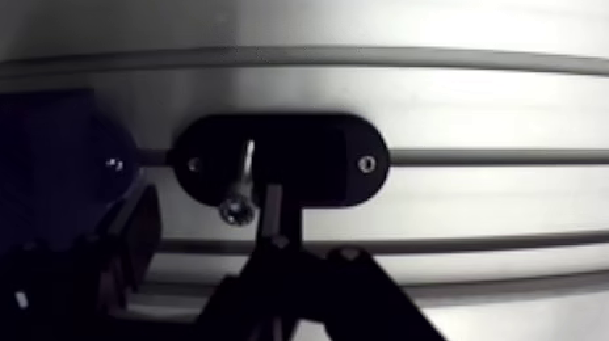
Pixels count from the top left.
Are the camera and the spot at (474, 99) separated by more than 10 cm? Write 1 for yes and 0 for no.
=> 1
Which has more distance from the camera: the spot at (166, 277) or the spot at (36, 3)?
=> The spot at (166, 277).
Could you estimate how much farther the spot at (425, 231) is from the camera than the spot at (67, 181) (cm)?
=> Roughly 4.9 cm.
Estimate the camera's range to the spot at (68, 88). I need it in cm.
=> Roughly 23.5 cm.
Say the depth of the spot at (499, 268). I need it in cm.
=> Roughly 26.8 cm.
